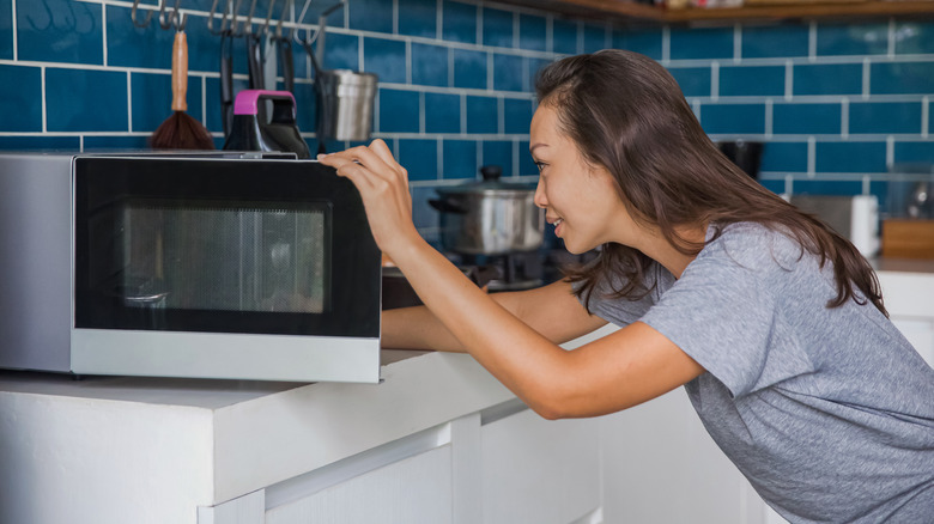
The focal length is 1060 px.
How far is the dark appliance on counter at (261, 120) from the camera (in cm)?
161.5
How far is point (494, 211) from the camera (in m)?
2.221
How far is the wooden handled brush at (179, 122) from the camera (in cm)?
162.9
